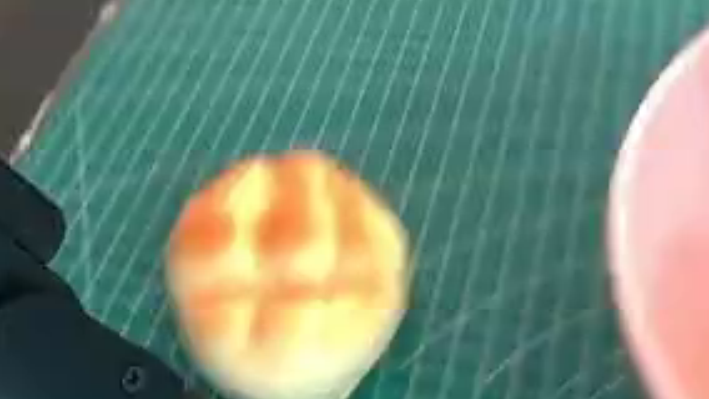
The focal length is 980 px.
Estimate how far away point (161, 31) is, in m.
0.440
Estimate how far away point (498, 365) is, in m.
0.301
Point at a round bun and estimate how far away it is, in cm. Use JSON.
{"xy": [288, 280], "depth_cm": 28.5}
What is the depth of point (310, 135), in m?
0.382
